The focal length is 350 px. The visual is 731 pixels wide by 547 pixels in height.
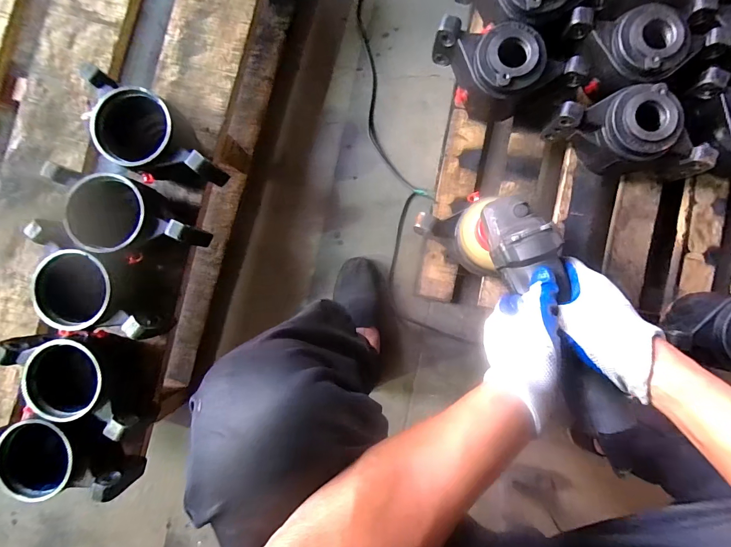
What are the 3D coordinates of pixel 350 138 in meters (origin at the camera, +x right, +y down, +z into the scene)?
(-0.029, -0.274, 0.701)

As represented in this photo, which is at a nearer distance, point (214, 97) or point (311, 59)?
point (214, 97)

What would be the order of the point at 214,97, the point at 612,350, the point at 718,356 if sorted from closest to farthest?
the point at 612,350 < the point at 718,356 < the point at 214,97

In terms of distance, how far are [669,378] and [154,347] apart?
26.42 inches

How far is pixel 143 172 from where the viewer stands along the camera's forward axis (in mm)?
533

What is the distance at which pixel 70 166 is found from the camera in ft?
1.983

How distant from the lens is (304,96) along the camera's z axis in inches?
27.87

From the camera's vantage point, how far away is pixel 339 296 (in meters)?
0.660

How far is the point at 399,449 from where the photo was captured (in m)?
0.250

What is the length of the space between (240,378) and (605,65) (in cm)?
65.7

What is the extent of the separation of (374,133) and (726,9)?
0.566 metres

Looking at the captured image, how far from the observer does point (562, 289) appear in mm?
363

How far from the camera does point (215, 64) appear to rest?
602mm

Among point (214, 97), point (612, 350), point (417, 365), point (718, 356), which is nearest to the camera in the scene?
point (612, 350)

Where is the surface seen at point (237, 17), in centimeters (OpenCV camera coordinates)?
(-21.9, -44.0, 59.7)

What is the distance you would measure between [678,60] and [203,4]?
0.759 meters

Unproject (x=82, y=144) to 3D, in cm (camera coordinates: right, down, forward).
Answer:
(-49.1, -22.5, 61.6)

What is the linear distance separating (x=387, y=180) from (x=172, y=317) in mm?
461

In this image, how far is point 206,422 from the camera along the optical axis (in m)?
0.227

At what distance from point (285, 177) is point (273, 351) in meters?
0.531

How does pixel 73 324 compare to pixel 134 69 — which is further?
pixel 134 69

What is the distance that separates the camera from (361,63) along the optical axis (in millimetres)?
702

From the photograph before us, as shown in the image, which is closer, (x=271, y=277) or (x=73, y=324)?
(x=73, y=324)
